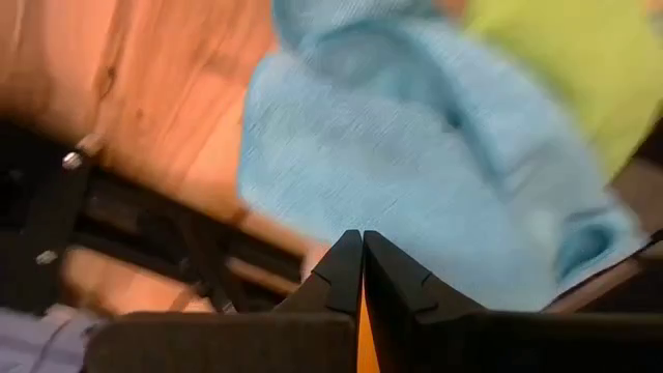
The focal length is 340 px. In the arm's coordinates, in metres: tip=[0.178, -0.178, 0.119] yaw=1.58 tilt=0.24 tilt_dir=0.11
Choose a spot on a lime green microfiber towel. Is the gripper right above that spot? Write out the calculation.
Lime green microfiber towel: at (585, 41)
Going straight down, the gripper lands at: (353, 171)
Offset right in the image ≈ 0.102 m
Offset up in the image ≈ 0.048 m
Image right, in the arm's axes = (cos(yaw), sin(yaw)) = (cos(1.58), sin(1.58)) = (-0.009, 1.000)
Image up, in the arm's axes = (-sin(yaw), cos(yaw)) = (-1.000, -0.009)
Move = offset right · image right + offset up · image up = 0.102 · (-0.009, 1.000) + 0.048 · (-1.000, -0.009) = (-0.049, 0.102) m
Target = tip + move = (0.178, -0.178) + (-0.049, 0.102) = (0.129, -0.076) m
Length of the move = √((-0.049)² + 0.102²) = 0.113 m
Lined up (within 0.02 m)? 0.113 ≥ 0.02, so no
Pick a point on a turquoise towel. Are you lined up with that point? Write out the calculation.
Turquoise towel: at (410, 143)
Going straight down, the gripper lands at: (353, 171)
Offset right in the image ≈ 0.025 m
Offset up in the image ≈ 0.010 m
Image right, in the arm's axes = (cos(yaw), sin(yaw)) = (cos(1.58), sin(1.58)) = (-0.009, 1.000)
Image up, in the arm's axes = (-sin(yaw), cos(yaw)) = (-1.000, -0.009)
Move = offset right · image right + offset up · image up = 0.025 · (-0.009, 1.000) + 0.010 · (-1.000, -0.009) = (-0.010, 0.025) m
Target = tip + move = (0.178, -0.178) + (-0.010, 0.025) = (0.168, -0.153) m
Length of the move = √((-0.010)² + 0.025²) = 0.027 m
Lined up (within 0.02 m)? 0.027 ≥ 0.02, so no
